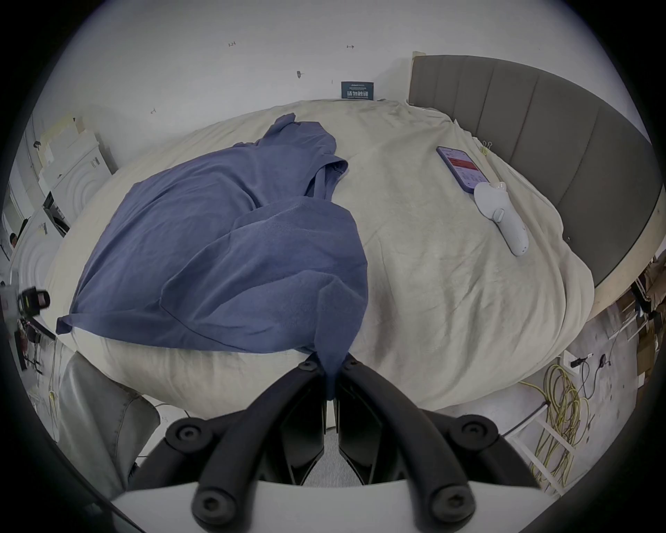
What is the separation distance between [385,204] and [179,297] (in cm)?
27.7

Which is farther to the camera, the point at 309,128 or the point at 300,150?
the point at 309,128

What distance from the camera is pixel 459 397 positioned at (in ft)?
0.422

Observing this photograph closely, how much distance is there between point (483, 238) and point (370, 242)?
16.0 cm

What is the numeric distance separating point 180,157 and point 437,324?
2.574 ft

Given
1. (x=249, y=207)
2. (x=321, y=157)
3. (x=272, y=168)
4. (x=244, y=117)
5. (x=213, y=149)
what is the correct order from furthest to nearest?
(x=244, y=117) → (x=213, y=149) → (x=272, y=168) → (x=321, y=157) → (x=249, y=207)

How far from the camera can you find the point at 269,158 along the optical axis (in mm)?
331

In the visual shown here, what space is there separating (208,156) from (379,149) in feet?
1.354

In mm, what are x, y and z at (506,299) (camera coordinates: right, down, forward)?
(198, 38, 166)

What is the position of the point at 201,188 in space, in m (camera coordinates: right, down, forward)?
(-0.249, -0.149, 0.302)

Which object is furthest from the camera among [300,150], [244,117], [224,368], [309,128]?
[244,117]

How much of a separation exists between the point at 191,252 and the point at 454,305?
0.314 metres

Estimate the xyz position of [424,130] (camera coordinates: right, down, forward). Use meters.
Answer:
(0.251, -0.376, 0.420)

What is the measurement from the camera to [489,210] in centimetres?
23.1

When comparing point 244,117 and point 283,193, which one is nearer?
point 283,193

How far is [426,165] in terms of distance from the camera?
0.313 m

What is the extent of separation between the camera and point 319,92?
79.7cm

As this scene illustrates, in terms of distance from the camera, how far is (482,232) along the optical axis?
22.1cm

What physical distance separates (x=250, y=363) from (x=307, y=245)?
0.119m

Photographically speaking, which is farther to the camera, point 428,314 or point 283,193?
point 283,193

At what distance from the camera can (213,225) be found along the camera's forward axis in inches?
9.50

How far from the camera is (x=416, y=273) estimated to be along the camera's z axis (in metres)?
0.192

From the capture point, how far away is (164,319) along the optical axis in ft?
0.519
